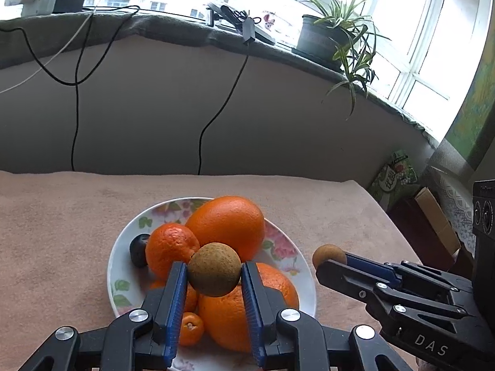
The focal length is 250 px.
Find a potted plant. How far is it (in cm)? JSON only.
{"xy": [337, 33], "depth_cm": 37.4}
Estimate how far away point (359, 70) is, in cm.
34.4
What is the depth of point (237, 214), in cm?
20.0
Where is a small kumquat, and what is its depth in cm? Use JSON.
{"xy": [190, 328], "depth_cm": 14.6}
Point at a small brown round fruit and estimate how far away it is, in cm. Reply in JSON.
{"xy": [214, 269], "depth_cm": 11.2}
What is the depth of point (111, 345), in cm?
6.3
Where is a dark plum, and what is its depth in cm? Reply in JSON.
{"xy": [138, 249], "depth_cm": 18.6}
